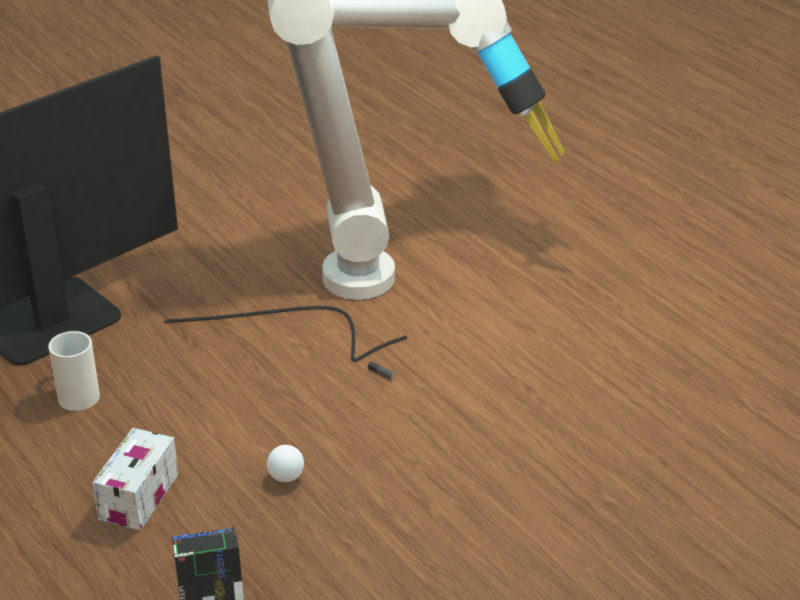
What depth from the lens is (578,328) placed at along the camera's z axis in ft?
8.568

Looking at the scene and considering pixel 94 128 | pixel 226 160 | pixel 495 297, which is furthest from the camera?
pixel 226 160

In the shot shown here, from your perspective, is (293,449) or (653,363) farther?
(653,363)

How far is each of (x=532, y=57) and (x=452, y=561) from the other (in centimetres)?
162.5

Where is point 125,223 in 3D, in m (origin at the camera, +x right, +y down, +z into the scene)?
(-0.488, -0.136, 2.645)

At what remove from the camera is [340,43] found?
3.519 meters

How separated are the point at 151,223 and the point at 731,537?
1167 mm

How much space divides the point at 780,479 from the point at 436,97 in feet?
4.394

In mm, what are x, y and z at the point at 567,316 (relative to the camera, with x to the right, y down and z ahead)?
(297, 29, 2640)

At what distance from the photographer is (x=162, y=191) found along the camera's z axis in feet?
8.762

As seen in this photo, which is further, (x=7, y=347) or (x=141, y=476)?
(x=7, y=347)

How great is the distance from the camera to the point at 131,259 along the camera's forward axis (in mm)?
2786

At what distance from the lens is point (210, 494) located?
2.271 m

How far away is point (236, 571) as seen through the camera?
6.497ft

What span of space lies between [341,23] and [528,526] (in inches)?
34.04

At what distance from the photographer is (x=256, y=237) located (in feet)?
9.339

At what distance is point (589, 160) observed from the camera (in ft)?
10.102

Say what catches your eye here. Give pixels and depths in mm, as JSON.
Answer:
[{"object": "ball", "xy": [285, 463], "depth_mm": 2257}, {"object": "monitor", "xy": [78, 201], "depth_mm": 2551}]
